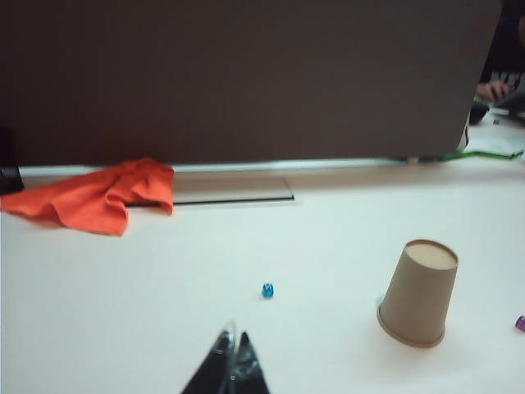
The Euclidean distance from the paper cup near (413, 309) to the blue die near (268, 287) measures 16.1 cm.
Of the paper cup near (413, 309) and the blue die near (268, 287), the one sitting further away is the blue die.
